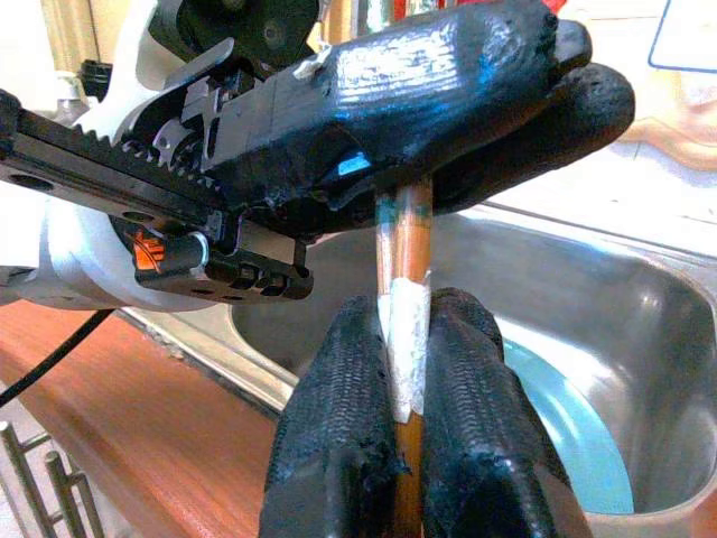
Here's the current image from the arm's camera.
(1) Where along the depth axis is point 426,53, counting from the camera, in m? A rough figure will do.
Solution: Estimated at 0.07m.
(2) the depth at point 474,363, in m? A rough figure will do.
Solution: About 0.07m.
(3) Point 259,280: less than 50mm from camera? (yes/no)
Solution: No.
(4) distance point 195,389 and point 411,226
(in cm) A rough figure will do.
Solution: Just about 22cm.
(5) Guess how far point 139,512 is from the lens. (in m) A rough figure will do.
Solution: Estimated at 0.21m.
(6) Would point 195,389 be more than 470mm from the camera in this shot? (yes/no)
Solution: No.
